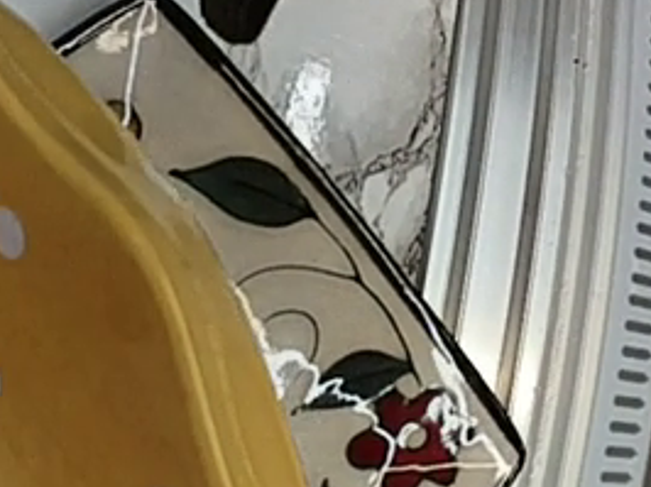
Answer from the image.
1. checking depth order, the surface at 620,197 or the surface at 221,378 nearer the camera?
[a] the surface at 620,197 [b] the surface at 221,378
b
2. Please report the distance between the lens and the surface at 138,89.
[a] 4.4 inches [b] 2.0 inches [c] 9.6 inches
c
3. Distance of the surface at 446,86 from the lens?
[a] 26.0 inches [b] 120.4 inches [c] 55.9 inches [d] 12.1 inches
d
